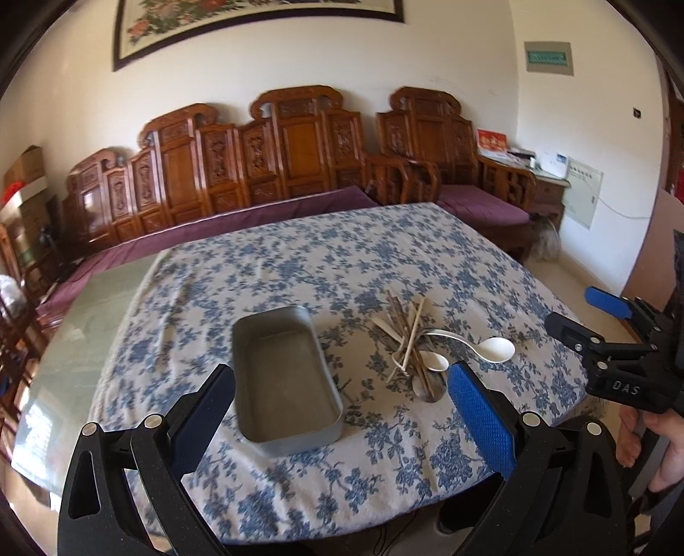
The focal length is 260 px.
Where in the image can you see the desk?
[72, 342]

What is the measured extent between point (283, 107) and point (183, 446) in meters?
1.553

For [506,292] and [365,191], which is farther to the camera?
[365,191]

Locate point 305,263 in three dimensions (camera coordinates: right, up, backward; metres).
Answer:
(-0.084, 0.064, -0.607)

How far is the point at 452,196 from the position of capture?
1235 millimetres

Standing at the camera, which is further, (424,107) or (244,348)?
(424,107)

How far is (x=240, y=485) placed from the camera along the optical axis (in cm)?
23.3

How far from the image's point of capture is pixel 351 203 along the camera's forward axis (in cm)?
122.7

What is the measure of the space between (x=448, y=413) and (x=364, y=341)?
17.3 cm

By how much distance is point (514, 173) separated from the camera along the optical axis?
117.4 cm

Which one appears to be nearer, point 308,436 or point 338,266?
point 308,436

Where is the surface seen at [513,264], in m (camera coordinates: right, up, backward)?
(0.442, 0.068, -0.570)

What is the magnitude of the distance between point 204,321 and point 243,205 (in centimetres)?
106.6

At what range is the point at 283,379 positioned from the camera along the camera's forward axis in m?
0.361

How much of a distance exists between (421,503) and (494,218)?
47.71 inches

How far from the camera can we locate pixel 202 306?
1.650ft

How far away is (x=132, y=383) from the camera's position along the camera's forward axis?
13.31 inches

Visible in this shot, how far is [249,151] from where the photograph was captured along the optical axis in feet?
4.043
